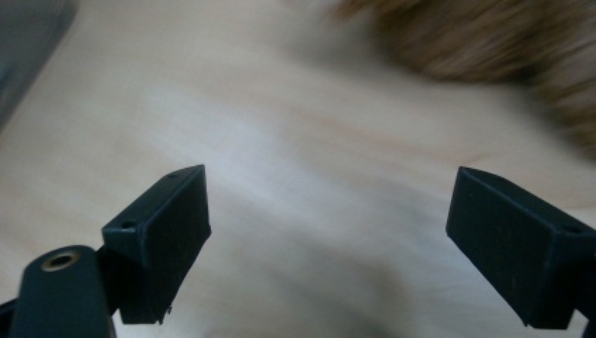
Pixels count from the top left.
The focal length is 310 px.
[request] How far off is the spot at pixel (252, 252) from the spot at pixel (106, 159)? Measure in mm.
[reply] 94mm.
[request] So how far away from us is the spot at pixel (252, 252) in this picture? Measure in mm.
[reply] 129mm.
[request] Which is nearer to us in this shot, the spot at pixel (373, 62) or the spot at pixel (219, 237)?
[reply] The spot at pixel (219, 237).
